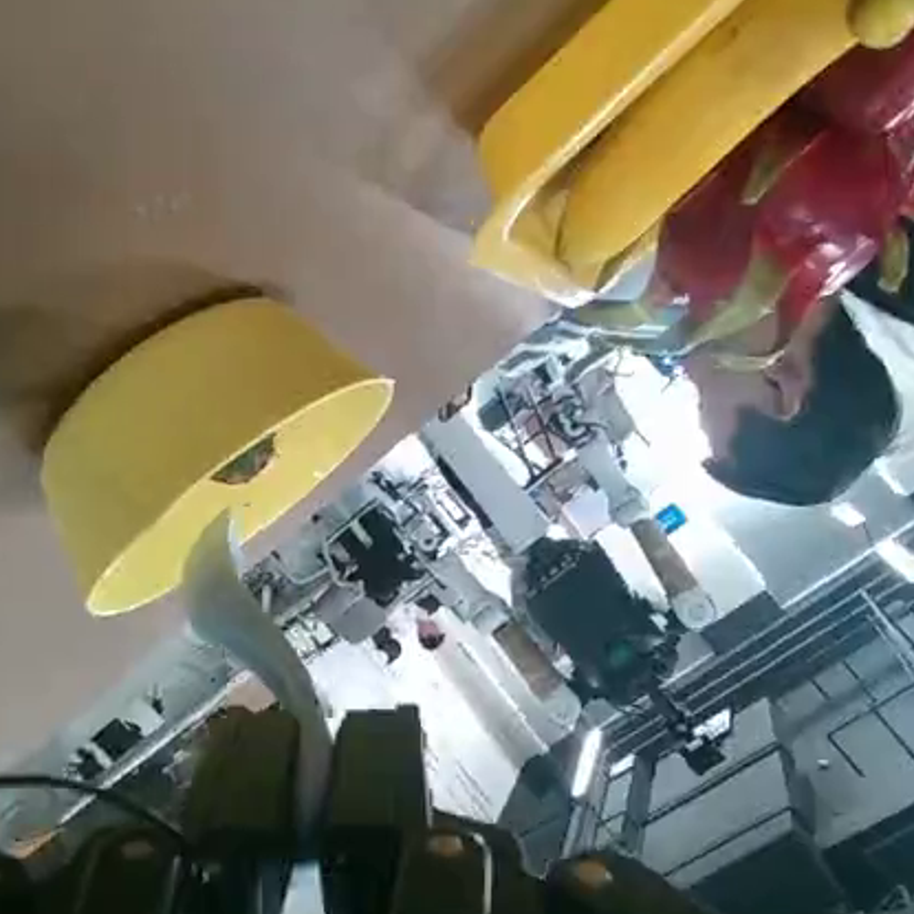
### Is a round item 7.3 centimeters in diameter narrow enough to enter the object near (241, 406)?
yes

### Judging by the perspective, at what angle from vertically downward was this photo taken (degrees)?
84

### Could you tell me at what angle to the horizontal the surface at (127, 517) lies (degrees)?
79

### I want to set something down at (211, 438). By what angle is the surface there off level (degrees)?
75

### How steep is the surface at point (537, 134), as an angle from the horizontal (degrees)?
56

